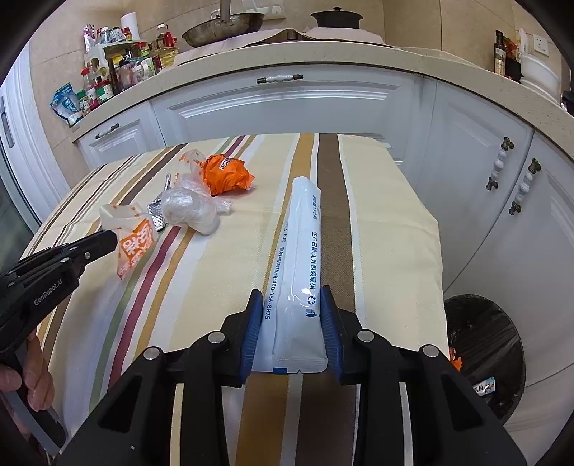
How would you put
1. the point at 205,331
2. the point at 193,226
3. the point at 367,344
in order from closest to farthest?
the point at 367,344 < the point at 205,331 < the point at 193,226

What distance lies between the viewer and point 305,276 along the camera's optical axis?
4.95 inches

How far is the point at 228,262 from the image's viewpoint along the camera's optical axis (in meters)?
0.163

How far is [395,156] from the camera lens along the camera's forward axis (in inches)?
24.86

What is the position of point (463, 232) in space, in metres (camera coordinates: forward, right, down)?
(0.415, 0.424, -0.021)

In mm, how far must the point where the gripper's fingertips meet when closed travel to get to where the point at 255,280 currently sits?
34

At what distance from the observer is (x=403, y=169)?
2.159 ft

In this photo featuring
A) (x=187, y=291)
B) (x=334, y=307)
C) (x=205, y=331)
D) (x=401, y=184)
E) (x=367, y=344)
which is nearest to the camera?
(x=367, y=344)

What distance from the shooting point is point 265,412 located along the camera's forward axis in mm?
91

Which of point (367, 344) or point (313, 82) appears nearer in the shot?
point (367, 344)

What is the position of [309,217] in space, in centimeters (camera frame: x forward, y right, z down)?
(15.9, 1.4, -1.7)

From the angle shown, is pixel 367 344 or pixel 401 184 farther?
pixel 401 184

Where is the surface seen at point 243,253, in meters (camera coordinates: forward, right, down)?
(0.167, -0.036, 0.010)

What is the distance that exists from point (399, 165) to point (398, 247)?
0.631 meters

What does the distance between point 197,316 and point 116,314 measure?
84 millimetres

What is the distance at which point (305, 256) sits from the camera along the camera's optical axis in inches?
5.32

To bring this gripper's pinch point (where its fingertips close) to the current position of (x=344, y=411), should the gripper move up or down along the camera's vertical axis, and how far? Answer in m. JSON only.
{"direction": "down", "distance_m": 0.053}

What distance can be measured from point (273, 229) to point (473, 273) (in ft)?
1.616

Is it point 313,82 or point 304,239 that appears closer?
point 304,239

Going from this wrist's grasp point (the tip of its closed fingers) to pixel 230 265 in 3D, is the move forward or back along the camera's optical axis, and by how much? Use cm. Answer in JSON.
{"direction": "forward", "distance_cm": 3.2}

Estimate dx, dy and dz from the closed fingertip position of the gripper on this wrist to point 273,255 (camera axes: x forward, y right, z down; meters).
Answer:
(0.035, -0.013, -0.025)

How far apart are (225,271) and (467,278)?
0.543 metres

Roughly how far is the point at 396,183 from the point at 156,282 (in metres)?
0.255

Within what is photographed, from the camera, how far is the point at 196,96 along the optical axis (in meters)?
0.471

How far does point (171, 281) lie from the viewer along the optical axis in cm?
15.4

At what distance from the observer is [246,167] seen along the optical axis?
26.4 cm

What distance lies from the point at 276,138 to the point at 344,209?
20.4cm
